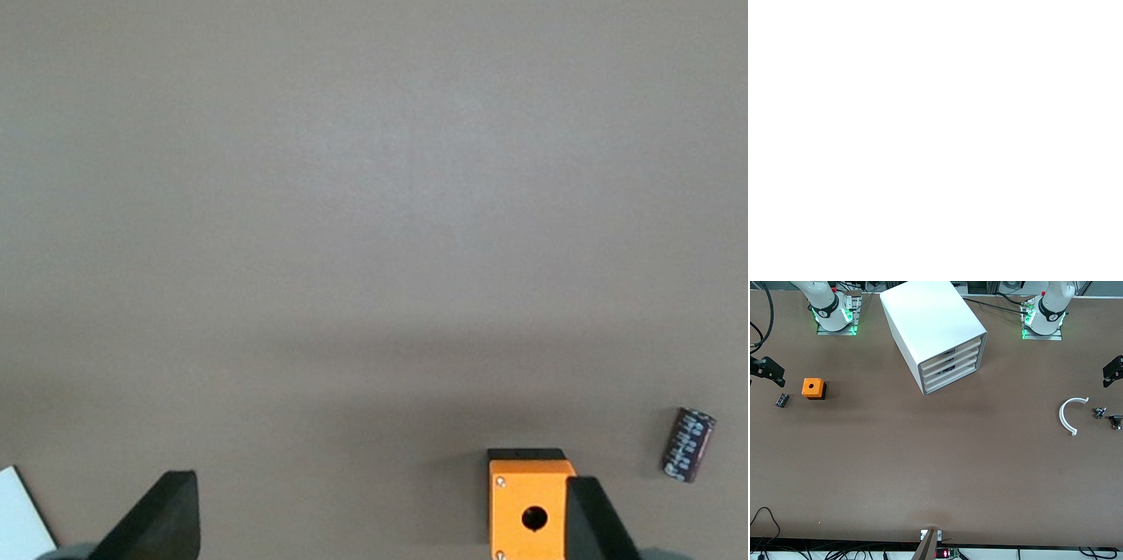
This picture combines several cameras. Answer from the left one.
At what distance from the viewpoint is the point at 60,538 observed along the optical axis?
0.64 meters

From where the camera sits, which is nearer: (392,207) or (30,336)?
(392,207)

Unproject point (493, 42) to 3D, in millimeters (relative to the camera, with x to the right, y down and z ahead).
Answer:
(108, -214, 550)

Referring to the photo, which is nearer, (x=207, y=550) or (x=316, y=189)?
(x=316, y=189)

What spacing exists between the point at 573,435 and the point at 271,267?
322mm

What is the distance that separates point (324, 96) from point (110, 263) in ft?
0.83

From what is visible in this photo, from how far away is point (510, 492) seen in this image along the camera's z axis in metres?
0.52

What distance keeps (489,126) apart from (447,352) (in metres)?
0.21

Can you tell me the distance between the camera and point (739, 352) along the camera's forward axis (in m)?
0.55

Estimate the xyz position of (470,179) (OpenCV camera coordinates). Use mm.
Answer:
(89, -91, 564)

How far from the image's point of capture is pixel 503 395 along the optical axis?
0.58m

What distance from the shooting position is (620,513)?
1.902 feet

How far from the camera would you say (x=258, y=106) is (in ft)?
1.89

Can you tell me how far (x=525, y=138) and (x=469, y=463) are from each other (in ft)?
1.01

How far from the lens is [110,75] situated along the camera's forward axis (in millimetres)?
589

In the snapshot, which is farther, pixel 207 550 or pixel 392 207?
pixel 207 550

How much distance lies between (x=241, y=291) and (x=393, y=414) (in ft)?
0.60

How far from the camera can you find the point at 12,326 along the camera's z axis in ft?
2.04

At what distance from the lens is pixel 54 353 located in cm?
62.0

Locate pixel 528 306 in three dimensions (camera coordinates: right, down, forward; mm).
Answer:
(144, 25, 570)

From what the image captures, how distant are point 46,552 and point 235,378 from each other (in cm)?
24.6
